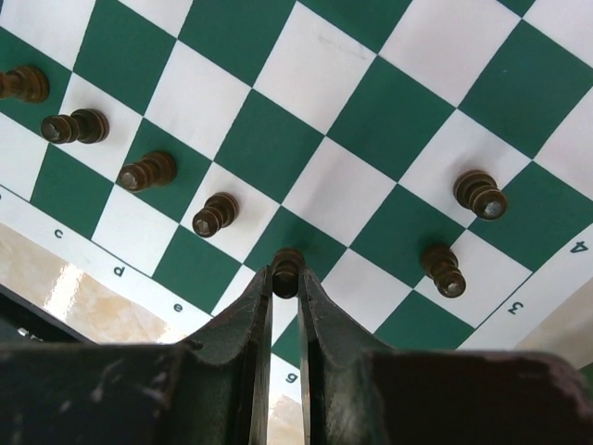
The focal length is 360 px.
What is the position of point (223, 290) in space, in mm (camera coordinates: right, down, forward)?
(-37, 34, 187)

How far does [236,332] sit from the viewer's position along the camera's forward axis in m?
0.08

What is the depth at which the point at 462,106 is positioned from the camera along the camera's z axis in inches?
5.57

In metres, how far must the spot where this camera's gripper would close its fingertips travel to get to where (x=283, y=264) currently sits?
0.005

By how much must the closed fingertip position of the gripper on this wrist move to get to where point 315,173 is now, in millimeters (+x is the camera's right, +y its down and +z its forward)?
(12, -43, 11)

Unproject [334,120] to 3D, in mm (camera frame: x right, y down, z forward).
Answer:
(16, -44, 151)

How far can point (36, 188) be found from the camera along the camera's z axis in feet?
0.60

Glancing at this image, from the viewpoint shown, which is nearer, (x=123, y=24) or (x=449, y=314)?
(x=123, y=24)

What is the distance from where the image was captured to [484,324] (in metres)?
0.17

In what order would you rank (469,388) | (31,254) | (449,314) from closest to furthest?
1. (469,388)
2. (449,314)
3. (31,254)

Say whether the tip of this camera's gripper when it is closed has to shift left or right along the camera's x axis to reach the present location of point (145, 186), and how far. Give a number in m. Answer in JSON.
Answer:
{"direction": "left", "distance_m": 0.059}

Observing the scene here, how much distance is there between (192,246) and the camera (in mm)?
181

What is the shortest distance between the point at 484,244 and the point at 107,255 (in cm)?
18.5

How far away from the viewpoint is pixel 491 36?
0.437 ft

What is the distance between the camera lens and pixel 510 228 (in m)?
0.15

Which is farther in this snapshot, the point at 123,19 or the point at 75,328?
the point at 75,328

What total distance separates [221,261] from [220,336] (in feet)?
0.34

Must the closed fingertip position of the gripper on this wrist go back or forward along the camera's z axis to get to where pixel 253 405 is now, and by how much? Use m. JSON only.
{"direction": "back", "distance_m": 0.087}

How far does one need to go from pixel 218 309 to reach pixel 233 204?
2.41 inches

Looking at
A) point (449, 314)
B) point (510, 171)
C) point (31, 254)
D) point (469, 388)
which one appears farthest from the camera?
point (31, 254)

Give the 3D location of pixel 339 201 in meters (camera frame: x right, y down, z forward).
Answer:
(0.019, -0.011, 0.163)

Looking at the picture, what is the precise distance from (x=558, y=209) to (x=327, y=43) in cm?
11.7

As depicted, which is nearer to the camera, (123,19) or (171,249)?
(123,19)

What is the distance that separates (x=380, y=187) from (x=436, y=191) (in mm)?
24

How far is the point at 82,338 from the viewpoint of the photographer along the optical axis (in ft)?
0.71

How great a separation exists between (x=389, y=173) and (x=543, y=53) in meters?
0.07

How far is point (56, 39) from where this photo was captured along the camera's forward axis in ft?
0.52
